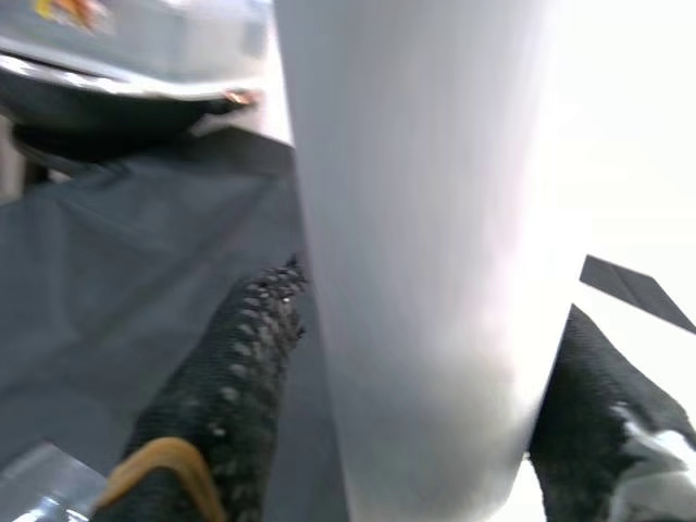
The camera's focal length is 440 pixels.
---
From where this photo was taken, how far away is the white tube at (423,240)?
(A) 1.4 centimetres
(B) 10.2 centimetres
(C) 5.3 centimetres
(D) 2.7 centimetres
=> (C)
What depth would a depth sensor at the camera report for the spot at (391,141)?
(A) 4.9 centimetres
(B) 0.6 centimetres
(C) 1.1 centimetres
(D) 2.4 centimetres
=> (A)
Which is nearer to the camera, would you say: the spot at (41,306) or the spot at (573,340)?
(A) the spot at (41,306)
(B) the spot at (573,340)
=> (B)
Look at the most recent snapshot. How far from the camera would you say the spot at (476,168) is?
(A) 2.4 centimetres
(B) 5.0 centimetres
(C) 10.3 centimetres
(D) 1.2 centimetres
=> (B)
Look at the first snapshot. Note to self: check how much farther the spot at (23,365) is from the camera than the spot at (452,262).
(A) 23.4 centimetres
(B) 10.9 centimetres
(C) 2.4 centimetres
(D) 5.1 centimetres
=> (A)
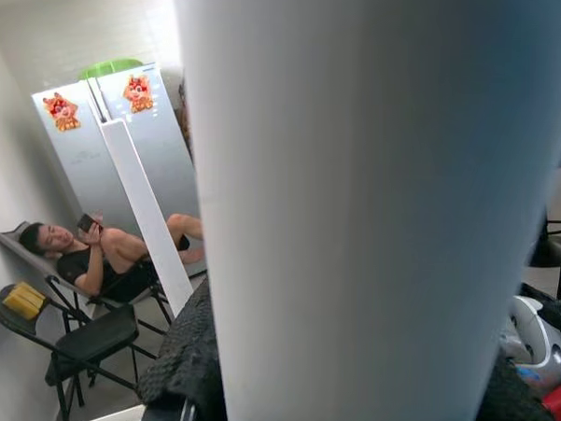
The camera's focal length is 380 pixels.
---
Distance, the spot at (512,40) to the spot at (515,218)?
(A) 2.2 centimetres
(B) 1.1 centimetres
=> (A)
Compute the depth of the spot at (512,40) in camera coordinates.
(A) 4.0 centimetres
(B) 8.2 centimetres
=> (A)
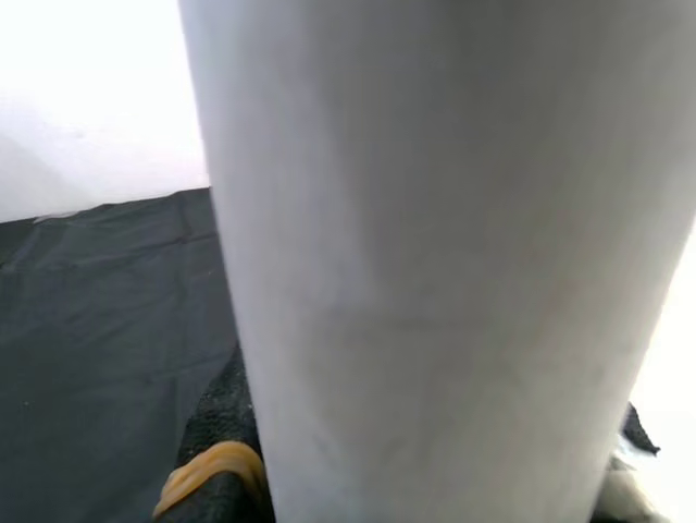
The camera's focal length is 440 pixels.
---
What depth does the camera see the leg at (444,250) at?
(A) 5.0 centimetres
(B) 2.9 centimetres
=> (A)
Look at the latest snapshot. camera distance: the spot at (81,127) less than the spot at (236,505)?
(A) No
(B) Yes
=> (A)
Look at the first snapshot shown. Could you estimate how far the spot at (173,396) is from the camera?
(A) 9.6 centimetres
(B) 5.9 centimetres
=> (B)
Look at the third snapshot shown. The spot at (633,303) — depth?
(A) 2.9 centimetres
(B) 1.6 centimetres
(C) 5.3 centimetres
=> (C)
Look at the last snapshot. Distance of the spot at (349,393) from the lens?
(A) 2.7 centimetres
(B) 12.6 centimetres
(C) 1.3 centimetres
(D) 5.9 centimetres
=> (D)
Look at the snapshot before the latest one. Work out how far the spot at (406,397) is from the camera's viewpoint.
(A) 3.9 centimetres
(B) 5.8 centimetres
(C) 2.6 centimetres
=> (B)
